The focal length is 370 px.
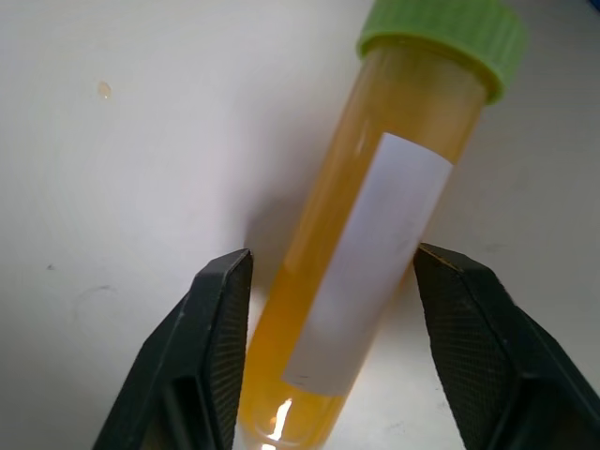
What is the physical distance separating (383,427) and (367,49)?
96 mm

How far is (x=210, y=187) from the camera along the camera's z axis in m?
0.099

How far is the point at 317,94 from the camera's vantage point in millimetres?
94

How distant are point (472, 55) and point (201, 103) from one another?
6.4 centimetres

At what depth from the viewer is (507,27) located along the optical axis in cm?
6.9

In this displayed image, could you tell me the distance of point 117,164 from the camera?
0.324 feet

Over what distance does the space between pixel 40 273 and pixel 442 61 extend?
114mm

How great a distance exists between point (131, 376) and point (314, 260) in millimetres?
41

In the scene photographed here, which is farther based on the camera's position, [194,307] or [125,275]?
[125,275]

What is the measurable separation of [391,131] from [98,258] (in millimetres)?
84

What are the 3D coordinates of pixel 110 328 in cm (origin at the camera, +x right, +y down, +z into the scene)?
(-5.3, 3.0, 10.5)

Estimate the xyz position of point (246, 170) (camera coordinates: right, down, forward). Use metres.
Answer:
(-0.013, -0.014, 0.098)

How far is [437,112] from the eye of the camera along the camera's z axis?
7.2 cm

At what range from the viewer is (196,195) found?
9.9 centimetres

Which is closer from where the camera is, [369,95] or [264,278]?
[369,95]

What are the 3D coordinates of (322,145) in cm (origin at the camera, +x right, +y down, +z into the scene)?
(0.7, -2.0, 9.6)

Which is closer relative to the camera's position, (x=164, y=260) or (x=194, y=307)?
(x=194, y=307)

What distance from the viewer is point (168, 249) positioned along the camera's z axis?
0.333ft

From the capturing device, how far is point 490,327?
0.063 m

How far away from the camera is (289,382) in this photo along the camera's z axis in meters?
0.086

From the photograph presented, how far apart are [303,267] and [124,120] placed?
6.1 cm
